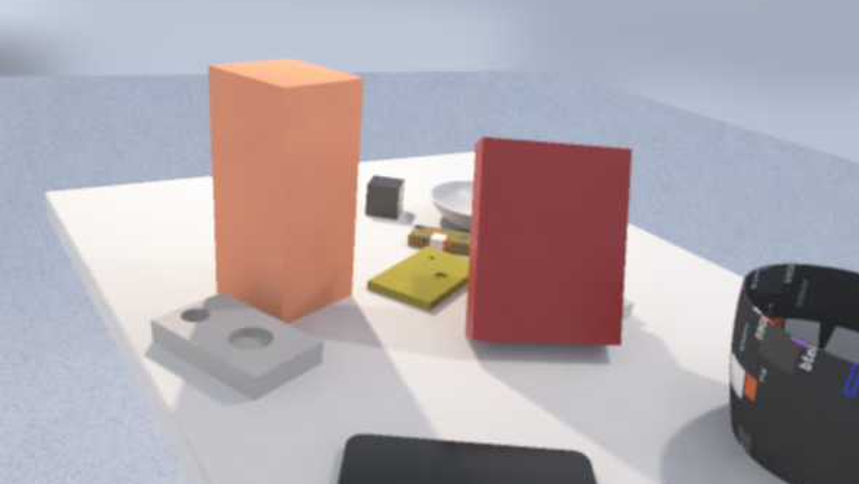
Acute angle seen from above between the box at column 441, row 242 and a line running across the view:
12°
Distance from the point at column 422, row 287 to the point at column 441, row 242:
10.3 cm
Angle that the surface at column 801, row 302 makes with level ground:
83°
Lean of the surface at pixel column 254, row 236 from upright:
0°
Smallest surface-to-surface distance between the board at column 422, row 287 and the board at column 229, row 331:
11.3 cm
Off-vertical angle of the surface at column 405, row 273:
90°
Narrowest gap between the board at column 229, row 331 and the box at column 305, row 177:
1.6 cm
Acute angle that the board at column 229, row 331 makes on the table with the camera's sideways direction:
36°
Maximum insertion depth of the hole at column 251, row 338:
0.8 cm
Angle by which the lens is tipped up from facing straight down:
67°
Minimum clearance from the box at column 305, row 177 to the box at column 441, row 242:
12.0 cm
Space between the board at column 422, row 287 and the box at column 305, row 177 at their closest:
1.8 cm
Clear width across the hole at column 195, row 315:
2.1 cm
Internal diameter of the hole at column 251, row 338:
3.2 cm
